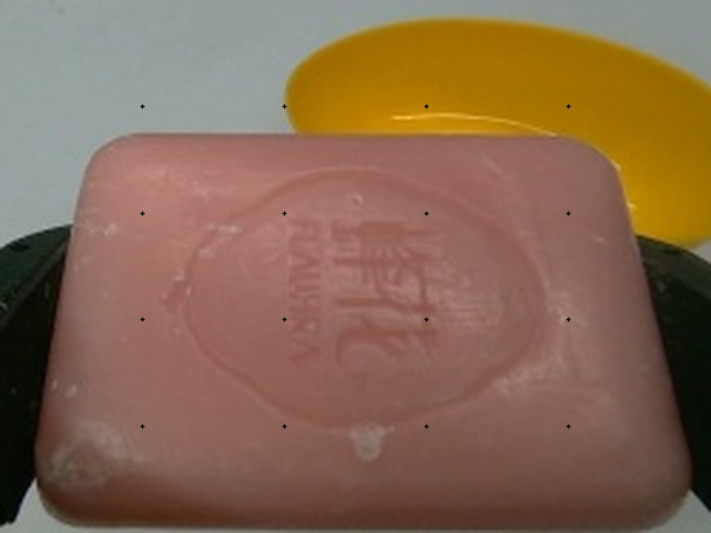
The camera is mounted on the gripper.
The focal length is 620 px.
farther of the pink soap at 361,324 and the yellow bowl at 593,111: The yellow bowl.
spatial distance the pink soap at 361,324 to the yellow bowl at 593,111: 14.6 cm.
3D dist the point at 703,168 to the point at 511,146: 11.1 cm.
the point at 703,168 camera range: 17.4 cm.
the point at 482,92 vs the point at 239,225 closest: The point at 239,225.
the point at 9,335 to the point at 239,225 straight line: 3.1 cm.
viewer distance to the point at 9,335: 7.0 cm.
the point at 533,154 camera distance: 8.9 cm.
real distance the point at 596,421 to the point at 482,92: 14.6 cm.
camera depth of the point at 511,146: 8.9 cm.
